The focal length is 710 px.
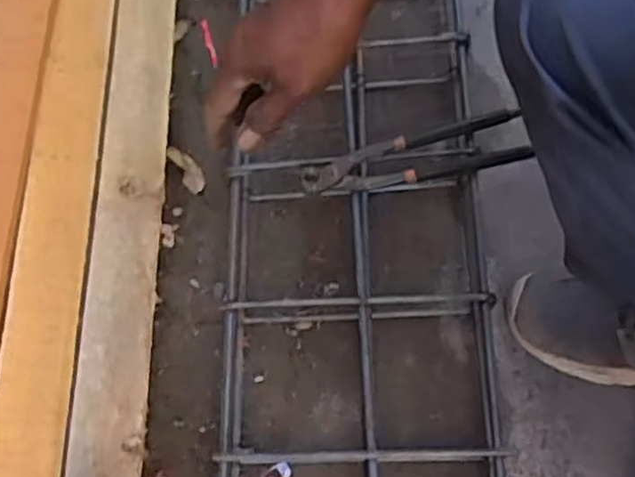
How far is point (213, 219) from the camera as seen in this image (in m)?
0.75

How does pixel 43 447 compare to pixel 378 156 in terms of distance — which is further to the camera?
pixel 378 156

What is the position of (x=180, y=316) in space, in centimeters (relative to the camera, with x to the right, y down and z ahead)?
(-13.5, 7.7, 69.8)

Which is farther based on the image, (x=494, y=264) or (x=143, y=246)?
(x=494, y=264)

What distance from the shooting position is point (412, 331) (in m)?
0.69

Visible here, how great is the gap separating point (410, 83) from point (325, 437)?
0.39 metres

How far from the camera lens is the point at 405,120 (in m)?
0.81

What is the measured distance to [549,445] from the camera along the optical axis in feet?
2.14

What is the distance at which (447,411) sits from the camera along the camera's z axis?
658 mm

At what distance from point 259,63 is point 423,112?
14.85 inches

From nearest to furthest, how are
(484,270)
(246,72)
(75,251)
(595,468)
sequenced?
(246,72)
(75,251)
(595,468)
(484,270)

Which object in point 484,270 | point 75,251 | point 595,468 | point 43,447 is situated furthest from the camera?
point 484,270

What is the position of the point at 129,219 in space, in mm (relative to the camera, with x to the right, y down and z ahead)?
(-160, -16, 603)

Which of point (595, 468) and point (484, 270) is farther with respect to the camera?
point (484, 270)

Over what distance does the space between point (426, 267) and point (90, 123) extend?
13.62 inches

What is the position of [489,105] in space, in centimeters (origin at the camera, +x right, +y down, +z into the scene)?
(19.2, -14.9, 79.8)

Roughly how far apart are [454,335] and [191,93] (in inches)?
15.23

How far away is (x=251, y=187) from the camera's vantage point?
74.6 centimetres

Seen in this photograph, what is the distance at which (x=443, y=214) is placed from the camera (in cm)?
73.5

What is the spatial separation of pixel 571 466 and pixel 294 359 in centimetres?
27.1

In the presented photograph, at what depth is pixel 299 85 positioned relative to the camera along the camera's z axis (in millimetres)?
459

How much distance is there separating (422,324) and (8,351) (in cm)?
36.9

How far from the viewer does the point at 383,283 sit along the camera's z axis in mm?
697
